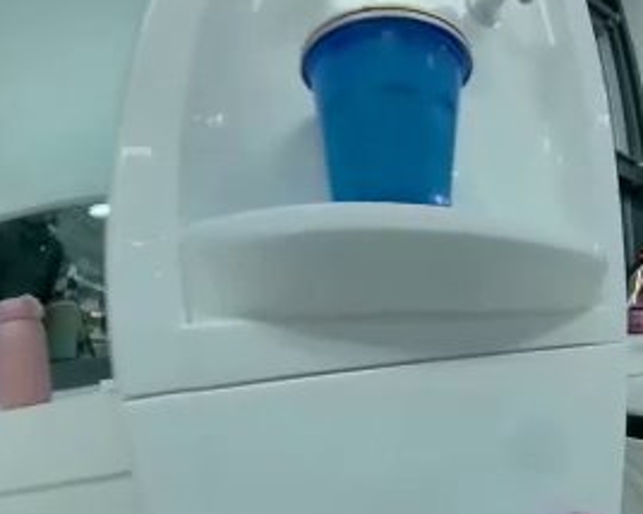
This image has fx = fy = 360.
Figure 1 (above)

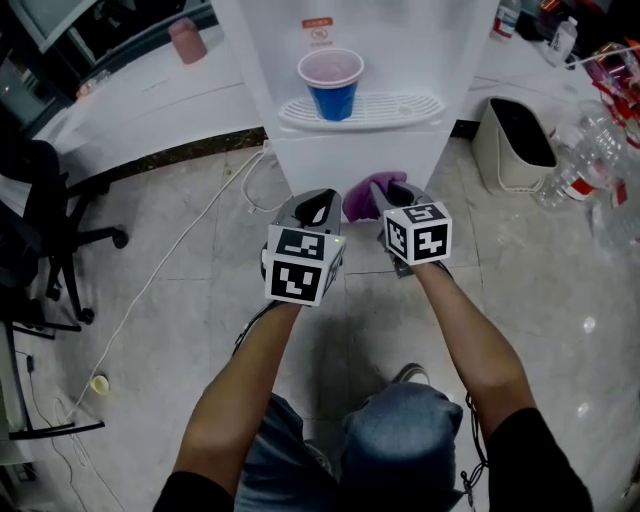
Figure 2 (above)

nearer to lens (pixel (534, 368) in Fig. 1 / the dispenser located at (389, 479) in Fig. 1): The dispenser located at (389, 479) in Fig. 1.
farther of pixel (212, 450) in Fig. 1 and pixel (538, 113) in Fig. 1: Pixel (538, 113) in Fig. 1.
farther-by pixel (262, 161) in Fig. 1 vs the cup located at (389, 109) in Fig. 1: 5 cm.
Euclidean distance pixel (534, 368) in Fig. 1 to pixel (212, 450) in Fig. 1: 16 cm.
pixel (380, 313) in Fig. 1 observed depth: 15 cm.
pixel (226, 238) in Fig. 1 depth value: 14 cm.
